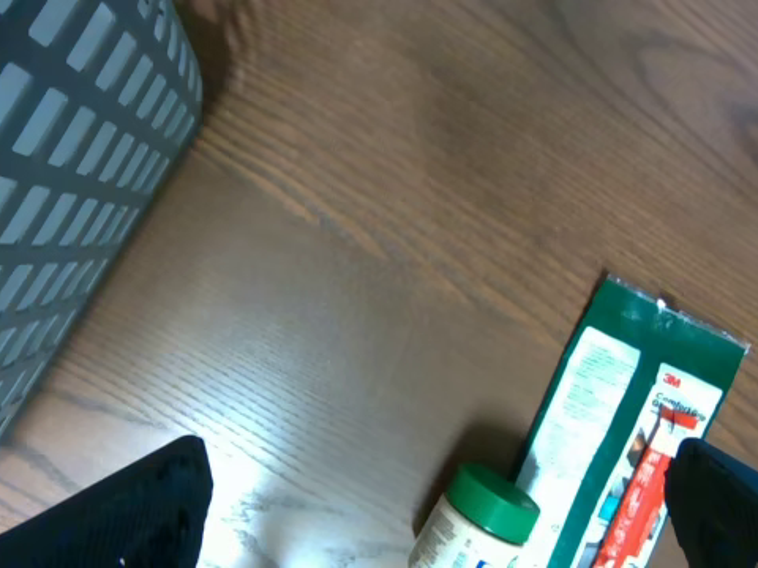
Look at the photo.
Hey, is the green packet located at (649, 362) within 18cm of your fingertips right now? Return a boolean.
false

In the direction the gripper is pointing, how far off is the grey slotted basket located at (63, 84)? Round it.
0.13m forward.

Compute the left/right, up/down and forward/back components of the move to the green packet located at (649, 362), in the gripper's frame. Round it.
Move the gripper 0.17m right, 0.16m down and 0.27m forward.

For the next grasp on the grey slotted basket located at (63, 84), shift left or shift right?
Left for the grey slotted basket located at (63, 84).

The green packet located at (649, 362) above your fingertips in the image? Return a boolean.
True.

